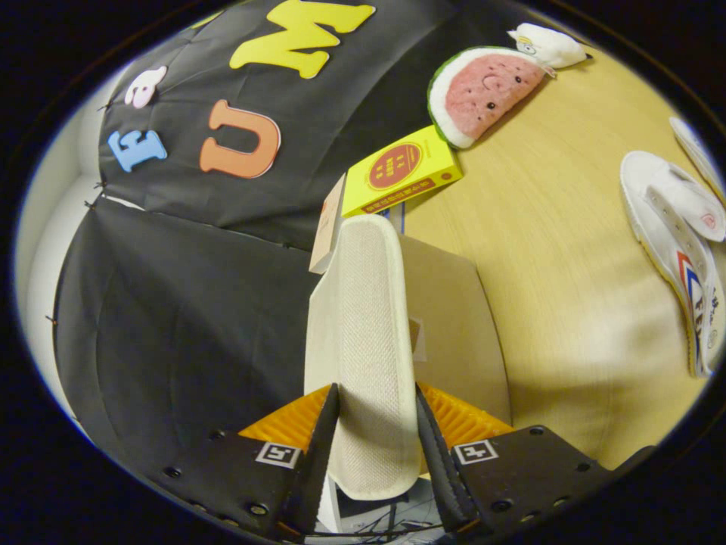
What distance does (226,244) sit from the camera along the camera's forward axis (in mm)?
916

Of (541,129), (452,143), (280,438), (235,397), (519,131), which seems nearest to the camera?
(280,438)

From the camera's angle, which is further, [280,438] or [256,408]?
[256,408]

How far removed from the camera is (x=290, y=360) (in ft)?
3.003

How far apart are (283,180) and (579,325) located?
2.901ft

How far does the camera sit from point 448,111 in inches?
11.90

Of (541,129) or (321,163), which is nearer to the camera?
(541,129)

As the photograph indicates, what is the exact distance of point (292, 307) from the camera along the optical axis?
38.56 inches

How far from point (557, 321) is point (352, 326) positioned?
0.713 ft

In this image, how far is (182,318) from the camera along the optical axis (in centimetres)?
75.9

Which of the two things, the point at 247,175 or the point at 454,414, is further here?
the point at 247,175

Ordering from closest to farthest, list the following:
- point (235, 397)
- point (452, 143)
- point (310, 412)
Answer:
point (310, 412) < point (452, 143) < point (235, 397)

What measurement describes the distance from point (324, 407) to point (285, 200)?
869 millimetres

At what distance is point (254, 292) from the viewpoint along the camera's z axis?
3.041 ft

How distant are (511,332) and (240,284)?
95.2 cm

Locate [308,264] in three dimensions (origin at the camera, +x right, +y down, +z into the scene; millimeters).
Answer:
(-240, -40, 1049)

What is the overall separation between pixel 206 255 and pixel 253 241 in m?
0.226

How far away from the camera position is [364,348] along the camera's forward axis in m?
0.134

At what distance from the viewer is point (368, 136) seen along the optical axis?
0.614 meters

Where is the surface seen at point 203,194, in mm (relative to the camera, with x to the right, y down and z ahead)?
(-652, -362, 776)

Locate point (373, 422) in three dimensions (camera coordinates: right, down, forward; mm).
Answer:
(4, 93, 108)

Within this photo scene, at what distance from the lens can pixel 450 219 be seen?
1.320ft

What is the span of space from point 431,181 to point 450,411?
1.350ft
